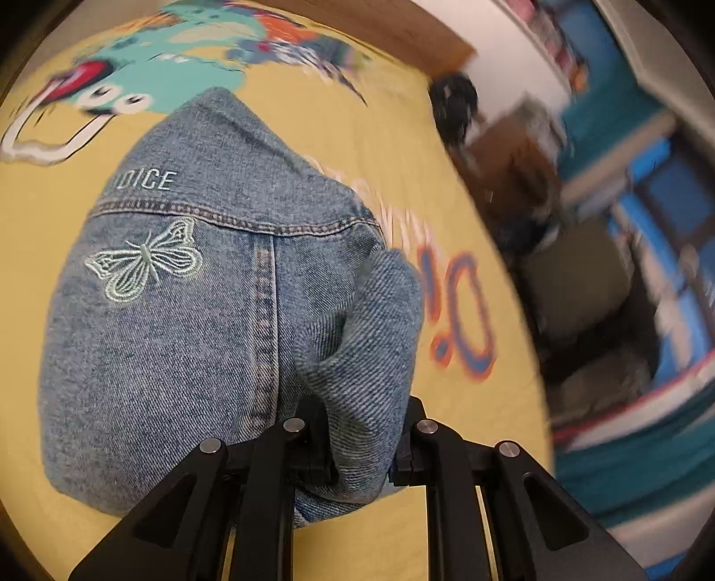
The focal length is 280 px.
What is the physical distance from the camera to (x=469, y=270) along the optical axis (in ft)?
1.478

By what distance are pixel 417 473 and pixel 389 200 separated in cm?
40.4

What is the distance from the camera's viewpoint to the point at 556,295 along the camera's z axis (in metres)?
0.897

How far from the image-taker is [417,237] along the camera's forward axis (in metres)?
0.402

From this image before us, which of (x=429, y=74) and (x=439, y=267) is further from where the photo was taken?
(x=429, y=74)

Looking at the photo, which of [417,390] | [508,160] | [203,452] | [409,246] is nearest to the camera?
[203,452]

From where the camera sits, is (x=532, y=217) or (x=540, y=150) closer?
(x=540, y=150)

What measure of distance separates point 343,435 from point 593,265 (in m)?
1.153

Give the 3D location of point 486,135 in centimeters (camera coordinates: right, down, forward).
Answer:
(88.1, -114.5, 150.1)

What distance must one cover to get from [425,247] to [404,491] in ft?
1.066

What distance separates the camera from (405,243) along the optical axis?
0.377 meters

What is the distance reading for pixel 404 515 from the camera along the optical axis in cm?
19.4

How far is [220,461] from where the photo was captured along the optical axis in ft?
0.197

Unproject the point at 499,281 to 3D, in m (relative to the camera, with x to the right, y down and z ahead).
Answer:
(0.288, -0.041, 0.513)

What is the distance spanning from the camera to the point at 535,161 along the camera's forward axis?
120.7 cm

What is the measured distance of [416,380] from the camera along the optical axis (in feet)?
0.895

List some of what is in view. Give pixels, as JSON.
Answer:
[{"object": "blue denim garment", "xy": [188, 322]}, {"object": "yellow bedspread", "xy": [45, 188]}]

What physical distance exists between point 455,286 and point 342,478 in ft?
1.211
